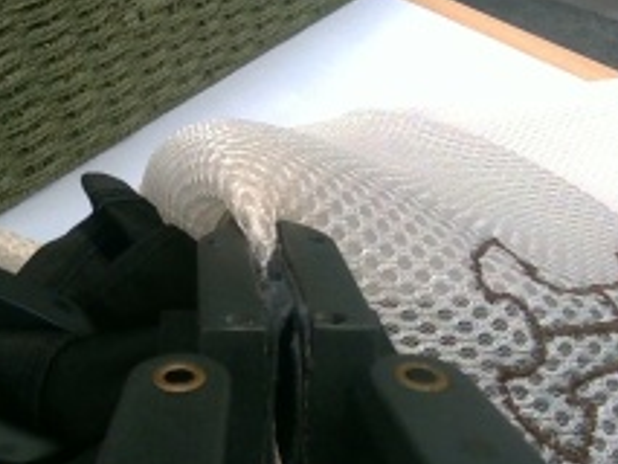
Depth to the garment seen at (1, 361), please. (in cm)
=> It's roughly 14.2 cm from the lens.
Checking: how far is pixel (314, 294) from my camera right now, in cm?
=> Somewhere near 8.7 cm.
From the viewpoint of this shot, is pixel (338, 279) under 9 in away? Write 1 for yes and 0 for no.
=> 1
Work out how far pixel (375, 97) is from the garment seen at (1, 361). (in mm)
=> About 298 mm.
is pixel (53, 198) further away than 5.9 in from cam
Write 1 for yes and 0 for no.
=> 1
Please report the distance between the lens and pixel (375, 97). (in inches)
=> Its depth is about 15.5 in.
